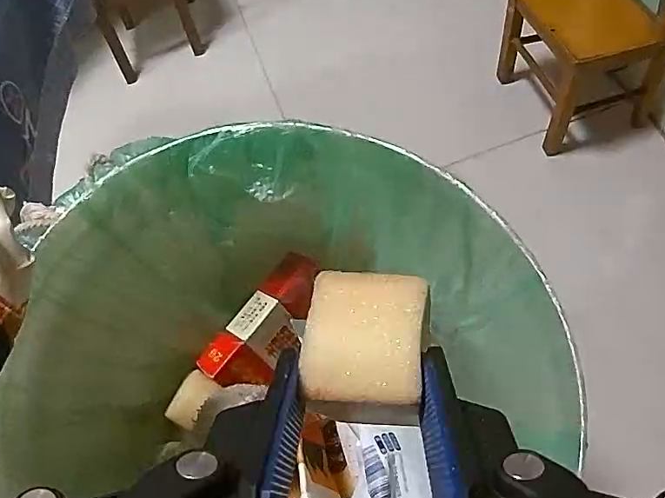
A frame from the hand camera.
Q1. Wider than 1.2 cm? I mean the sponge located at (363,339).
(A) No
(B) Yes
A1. B

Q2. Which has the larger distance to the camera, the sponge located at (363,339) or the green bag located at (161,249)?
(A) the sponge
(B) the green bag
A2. B

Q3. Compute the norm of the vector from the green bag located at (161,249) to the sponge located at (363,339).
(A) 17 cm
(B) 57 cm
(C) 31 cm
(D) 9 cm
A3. A

